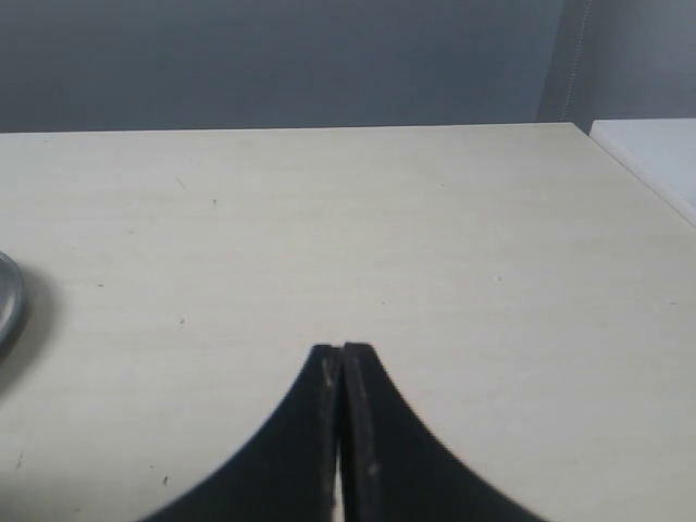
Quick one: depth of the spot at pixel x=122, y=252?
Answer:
Its depth is about 43.2 cm.
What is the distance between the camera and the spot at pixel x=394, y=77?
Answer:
86.0 cm, roughly.
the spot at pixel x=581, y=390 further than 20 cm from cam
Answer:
yes
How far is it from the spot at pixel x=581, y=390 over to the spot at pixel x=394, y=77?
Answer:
roughly 64.2 cm
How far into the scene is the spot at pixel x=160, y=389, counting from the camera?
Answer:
I'd say 31.9 cm.
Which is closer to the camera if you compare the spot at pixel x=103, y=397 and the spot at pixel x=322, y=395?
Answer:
Looks like the spot at pixel x=322, y=395.
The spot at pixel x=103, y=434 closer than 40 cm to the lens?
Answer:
yes
